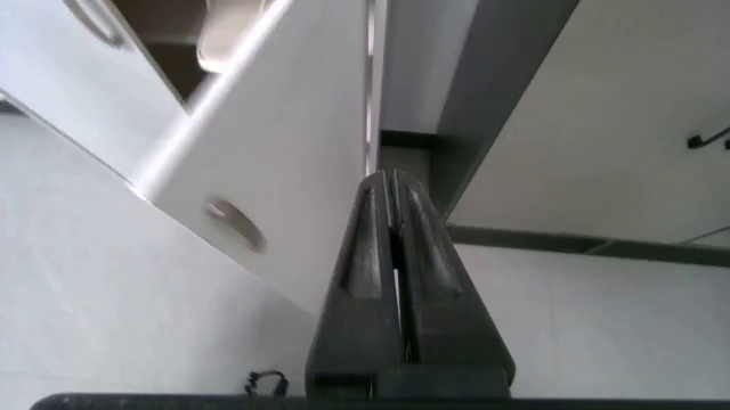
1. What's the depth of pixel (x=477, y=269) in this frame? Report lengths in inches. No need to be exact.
42 in
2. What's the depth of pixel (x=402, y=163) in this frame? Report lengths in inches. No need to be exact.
46 in
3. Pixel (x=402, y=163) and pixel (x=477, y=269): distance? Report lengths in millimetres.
393 mm
